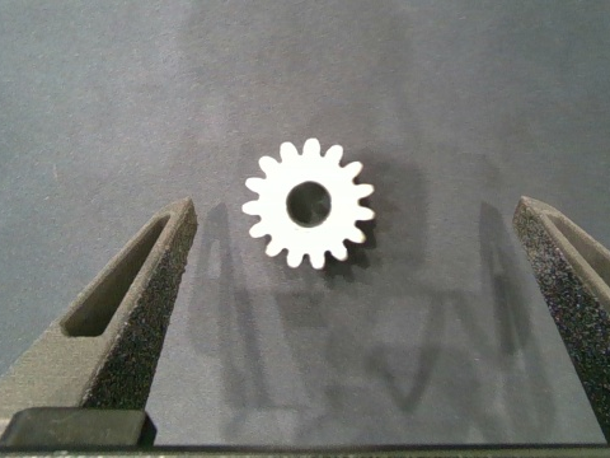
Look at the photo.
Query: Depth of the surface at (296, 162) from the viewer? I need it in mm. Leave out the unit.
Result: 132
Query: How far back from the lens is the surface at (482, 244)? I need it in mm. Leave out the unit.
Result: 157
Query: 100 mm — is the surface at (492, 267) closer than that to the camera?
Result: no
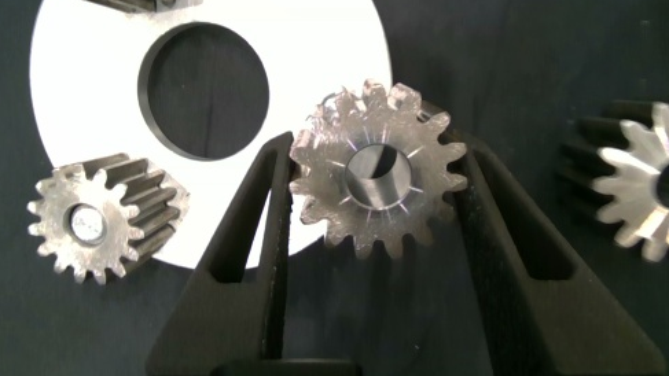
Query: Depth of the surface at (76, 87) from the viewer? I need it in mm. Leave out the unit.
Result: 164
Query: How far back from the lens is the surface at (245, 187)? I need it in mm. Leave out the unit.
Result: 97
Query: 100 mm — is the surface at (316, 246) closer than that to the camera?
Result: no
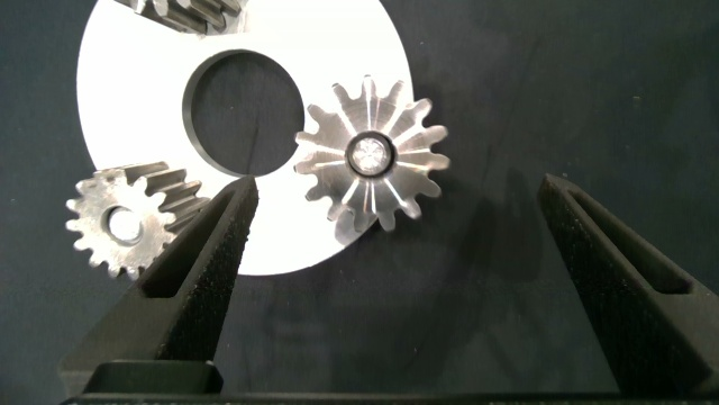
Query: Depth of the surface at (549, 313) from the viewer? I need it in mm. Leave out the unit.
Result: 167
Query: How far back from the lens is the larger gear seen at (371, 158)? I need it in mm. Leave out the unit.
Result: 111
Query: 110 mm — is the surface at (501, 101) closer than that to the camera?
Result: no
